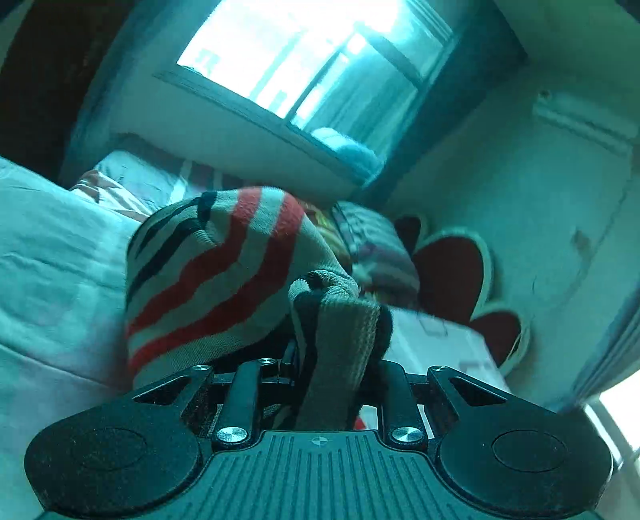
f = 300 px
In camera coordinates, the point at [243, 35] has a depth of 131 cm.
From the viewpoint of this photo, the point at [251, 393] is 8 cm away.
The estimated depth of the point at [408, 437] from the camera is 6 cm.
From the look of it, the point at [510, 102] is 162 cm from the camera.
Comparing how far the point at [405, 334] and the point at [88, 356] are from the camera, the farther is the point at [405, 334].
The z-distance from the camera to the point at [263, 178] is 178 cm.
Going straight from the point at [88, 356] to the point at [408, 437] covers 25 cm.
The point at [405, 334] and the point at [243, 35] are 184 cm apart.
